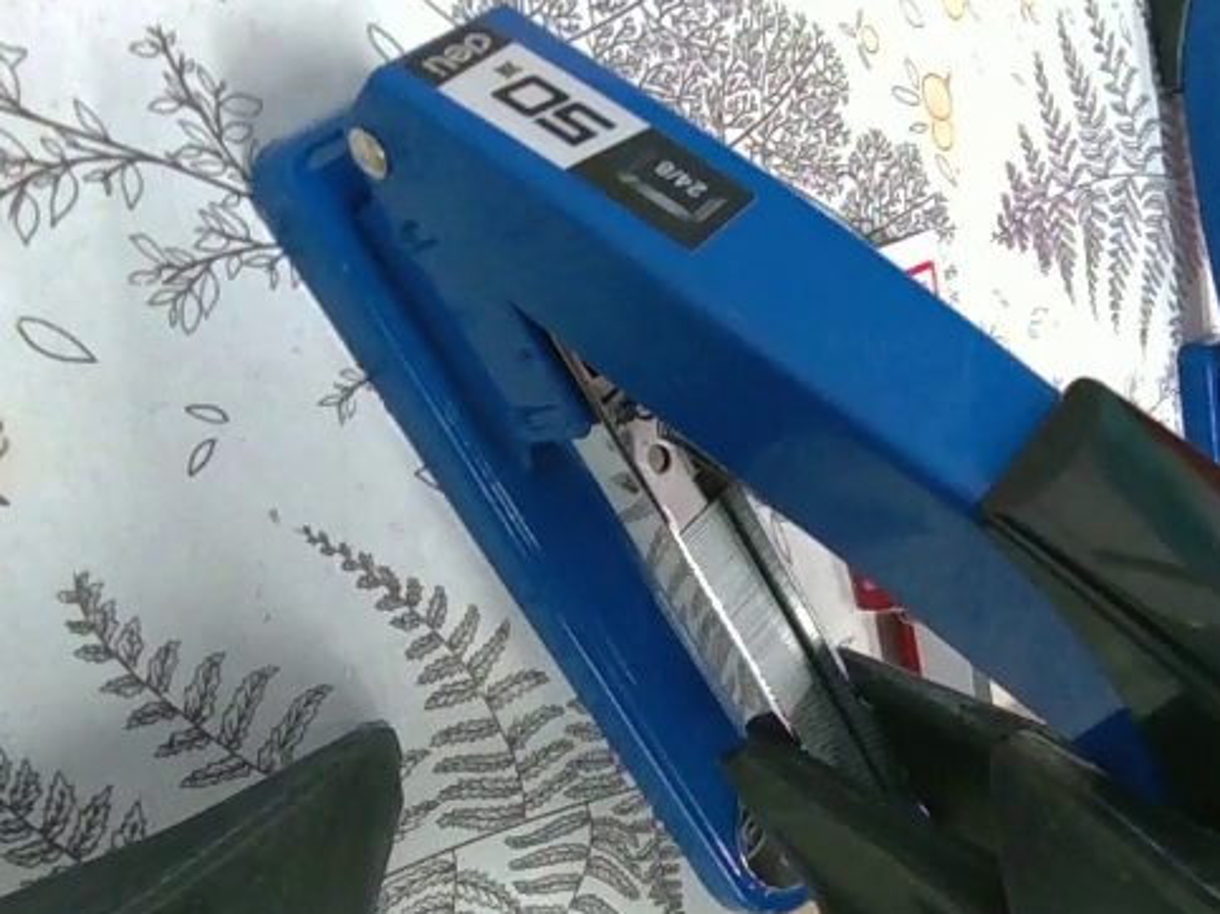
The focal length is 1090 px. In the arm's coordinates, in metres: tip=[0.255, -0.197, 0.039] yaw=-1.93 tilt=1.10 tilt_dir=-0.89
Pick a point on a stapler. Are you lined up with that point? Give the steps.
Stapler: at (751, 301)
Where the gripper would land if lowered straight down: (553, 733)
Gap right in the image ≈ -0.020 m (measured in the arm's xy plane; from this camera angle, the point appears right of the landing spot)
Gap up in the image ≈ 0.051 m
Image right, in the arm's axes = (cos(yaw), sin(yaw)) = (cos(-1.93), sin(-1.93)) = (-0.352, -0.936)
Image up, in the arm's axes = (-sin(yaw), cos(yaw)) = (0.936, -0.352)
Move = gap right · image right + gap up · image up = -0.020 · (-0.352, -0.936) + 0.051 · (0.936, -0.352) = (0.055, 0.001) m
New position = tip + move = (0.255, -0.197) + (0.055, 0.001) = (0.310, -0.196) m
Length of the move = √(0.055² + 0.001²) = 0.055 m
Lined up (within 0.02 m)? 0.055 ≥ 0.02, so no
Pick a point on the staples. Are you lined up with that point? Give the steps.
Staples: at (728, 587)
Where the gripper would land if lowered straight down: (553, 733)
Gap right in the image ≈ 0.009 m
Gap up in the image ≈ 0.022 m
Image right, in the arm's axes = (cos(yaw), sin(yaw)) = (cos(-1.93), sin(-1.93)) = (-0.352, -0.936)
Image up, in the arm's axes = (-sin(yaw), cos(yaw)) = (0.936, -0.352)
Move = gap right · image right + gap up · image up = 0.009 · (-0.352, -0.936) + 0.022 · (0.936, -0.352) = (0.017, -0.016) m
New position = tip + move = (0.255, -0.197) + (0.017, -0.016) = (0.272, -0.213) m
Length of the move = √(0.017² + (-0.016)²) = 0.023 m
Lined up (within 0.02 m)? 0.023 ≥ 0.02, so no
